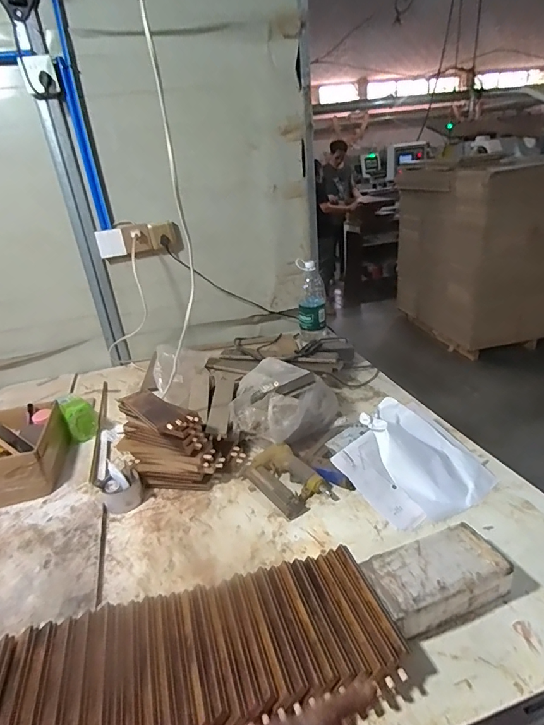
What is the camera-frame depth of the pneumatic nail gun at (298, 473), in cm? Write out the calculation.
Edges: (243, 471), (337, 499)
Physical size across the view ≈ 21.4 cm
Apparent size = sqrt((337 - 243)^2 + (499 - 471)^2) = 98 px
Focal length ≈ 410 px
Depth = focal length * physical size / apparent size = 410 * 21.4 / 98 = 89.5 cm
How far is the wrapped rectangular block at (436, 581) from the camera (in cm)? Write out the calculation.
Edges: (382, 606), (499, 550)
Physical size across the view ≈ 19.6 cm
Apparent size = sqrt((499 - 382)^2 + (606 - 550)^2) = 130 px
Depth = focal length * physical size / apparent size = 410 * 19.6 / 130 = 61.8 cm
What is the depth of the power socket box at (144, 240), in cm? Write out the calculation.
Edges: (97, 247), (182, 235)
Physical size across the view ≈ 29.5 cm
Apparent size = sqrt((182 - 97)^2 + (247 - 235)^2) = 86 px
Depth = focal length * physical size / apparent size = 410 * 29.5 / 86 = 140.6 cm
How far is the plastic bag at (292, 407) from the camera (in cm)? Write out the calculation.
Edges: (232, 404), (338, 404)
Physical size across the view ≈ 28.0 cm
Apparent size = 338 - 232 = 106 px
Depth = focal length * physical size / apparent size = 410 * 28.0 / 106 = 108.3 cm
